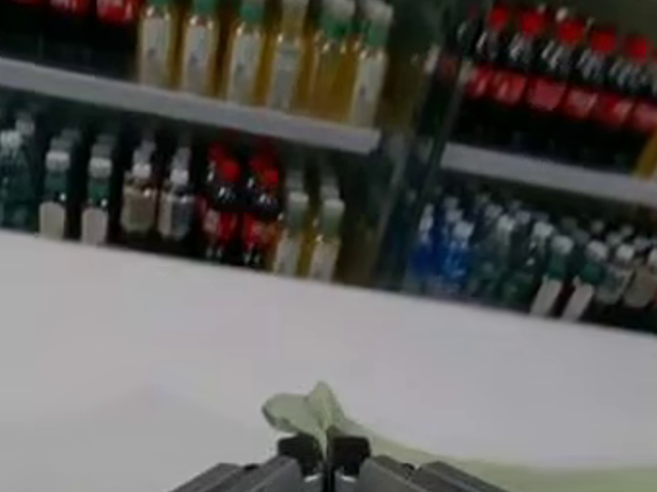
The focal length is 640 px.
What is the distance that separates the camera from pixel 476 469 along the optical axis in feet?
1.04

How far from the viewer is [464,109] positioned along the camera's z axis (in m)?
1.18

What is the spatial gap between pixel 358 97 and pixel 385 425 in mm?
871

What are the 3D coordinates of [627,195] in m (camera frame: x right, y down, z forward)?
(0.567, -0.094, 1.267)

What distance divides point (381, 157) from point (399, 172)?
6.3 centimetres

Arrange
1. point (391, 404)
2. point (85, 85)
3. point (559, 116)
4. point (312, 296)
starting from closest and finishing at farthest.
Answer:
point (391, 404) → point (312, 296) → point (85, 85) → point (559, 116)

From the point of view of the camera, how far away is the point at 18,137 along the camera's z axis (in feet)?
3.52

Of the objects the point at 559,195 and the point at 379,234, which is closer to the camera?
the point at 379,234

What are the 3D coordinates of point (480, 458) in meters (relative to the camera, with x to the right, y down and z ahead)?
(0.079, 0.111, 0.331)

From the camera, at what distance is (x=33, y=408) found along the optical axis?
0.28 meters

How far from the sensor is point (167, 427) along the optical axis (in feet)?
0.96

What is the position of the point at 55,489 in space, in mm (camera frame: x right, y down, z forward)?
(-112, 99, 245)

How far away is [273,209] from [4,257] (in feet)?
2.65

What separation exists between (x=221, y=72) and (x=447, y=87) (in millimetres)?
375

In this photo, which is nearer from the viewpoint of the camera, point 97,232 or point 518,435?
point 518,435

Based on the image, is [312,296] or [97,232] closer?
[312,296]

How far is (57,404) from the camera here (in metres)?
0.29

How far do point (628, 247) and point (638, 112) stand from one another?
28.2 centimetres

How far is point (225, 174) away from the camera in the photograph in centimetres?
115.3

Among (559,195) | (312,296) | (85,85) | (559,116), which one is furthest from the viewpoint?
(559,195)

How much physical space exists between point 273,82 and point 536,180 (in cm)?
52.1

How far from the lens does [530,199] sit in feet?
4.87

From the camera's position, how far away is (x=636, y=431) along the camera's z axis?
1.275 feet
